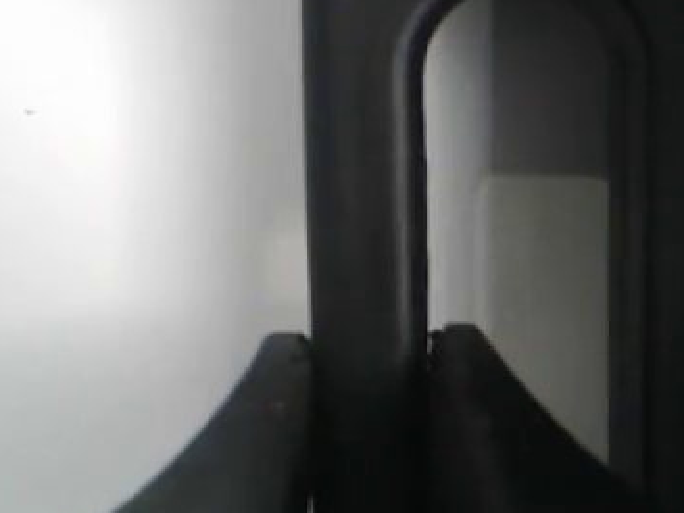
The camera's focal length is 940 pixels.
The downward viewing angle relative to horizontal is 78°.
